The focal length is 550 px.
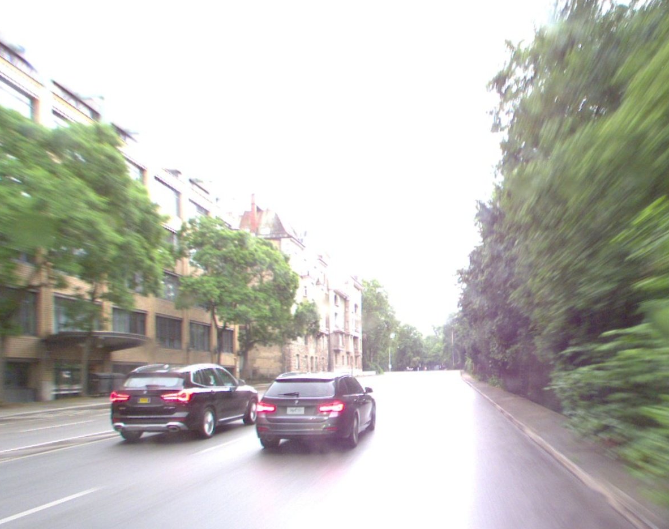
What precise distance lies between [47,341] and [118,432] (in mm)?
29346

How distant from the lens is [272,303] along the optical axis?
49892 mm

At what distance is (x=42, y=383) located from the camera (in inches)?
1466

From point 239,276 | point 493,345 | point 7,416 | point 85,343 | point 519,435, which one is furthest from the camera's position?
point 239,276

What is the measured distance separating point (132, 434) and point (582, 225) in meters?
8.99

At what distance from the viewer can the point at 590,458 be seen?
7.05 meters

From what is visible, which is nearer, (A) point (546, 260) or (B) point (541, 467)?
(B) point (541, 467)

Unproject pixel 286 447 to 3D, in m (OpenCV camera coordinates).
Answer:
(-0.75, 2.93, 8.86)

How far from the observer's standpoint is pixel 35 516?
598cm

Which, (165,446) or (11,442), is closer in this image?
(165,446)

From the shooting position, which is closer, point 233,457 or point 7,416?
point 233,457

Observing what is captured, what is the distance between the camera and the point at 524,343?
19213mm

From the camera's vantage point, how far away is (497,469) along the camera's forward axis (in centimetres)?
740

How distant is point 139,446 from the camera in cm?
1123

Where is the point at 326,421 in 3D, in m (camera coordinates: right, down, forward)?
(-0.10, 2.55, 8.97)

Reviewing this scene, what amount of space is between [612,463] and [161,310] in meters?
48.7

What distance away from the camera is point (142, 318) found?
49731mm

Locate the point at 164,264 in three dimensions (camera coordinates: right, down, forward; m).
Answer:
(-10.22, 0.31, 37.67)

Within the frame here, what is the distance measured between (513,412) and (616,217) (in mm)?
8581

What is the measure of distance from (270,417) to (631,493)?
19.5 ft

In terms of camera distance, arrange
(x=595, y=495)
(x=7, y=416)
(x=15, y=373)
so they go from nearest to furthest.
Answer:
1. (x=595, y=495)
2. (x=7, y=416)
3. (x=15, y=373)

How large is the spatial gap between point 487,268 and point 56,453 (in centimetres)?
1453

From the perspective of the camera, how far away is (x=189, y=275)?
49561mm
